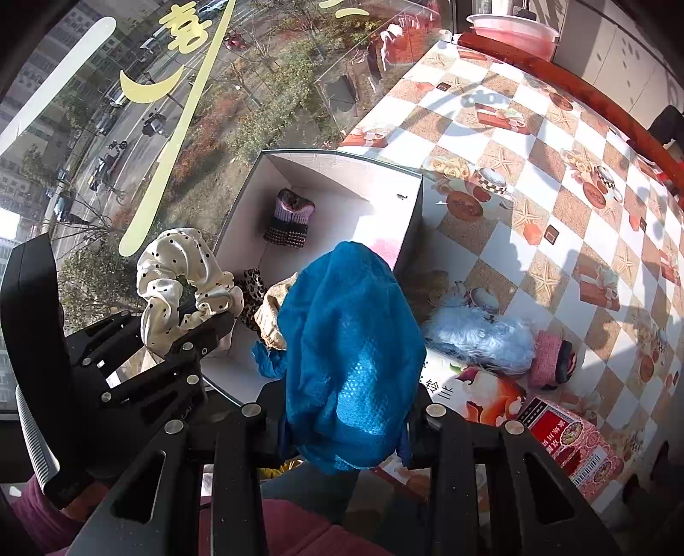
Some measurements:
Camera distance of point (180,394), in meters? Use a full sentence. From the lens, point (180,394) is about 0.105 metres away.
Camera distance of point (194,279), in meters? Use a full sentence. From the lens, point (194,279) is about 0.162 metres away.
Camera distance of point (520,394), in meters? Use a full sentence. From the lens, point (520,394) is about 0.212 metres away.
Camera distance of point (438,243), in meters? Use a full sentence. From the lens, point (438,243) is about 0.317 metres away.
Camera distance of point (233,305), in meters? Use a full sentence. From the lens, point (233,305) is about 0.172 metres away.
